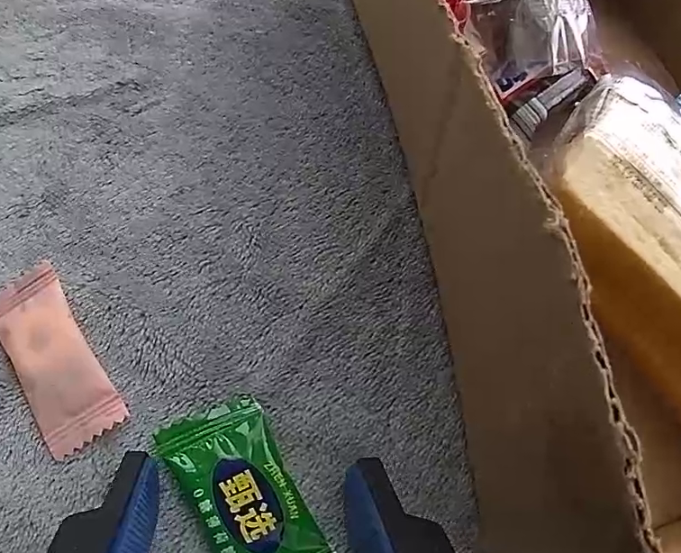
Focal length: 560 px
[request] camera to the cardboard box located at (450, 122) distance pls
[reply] Around 12.0 centimeters.
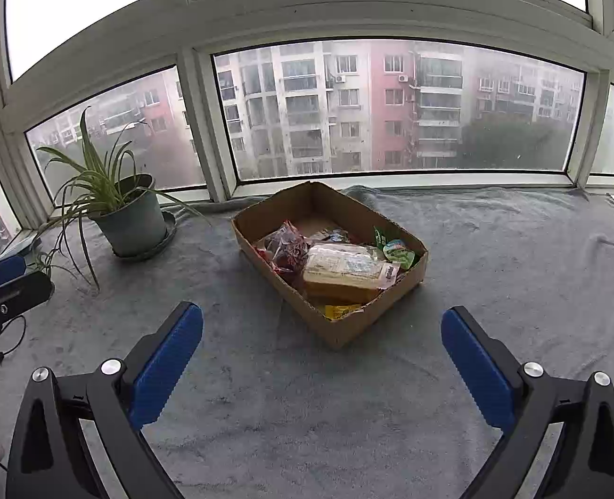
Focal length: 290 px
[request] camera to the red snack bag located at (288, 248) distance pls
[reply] Around 37.5 centimeters.
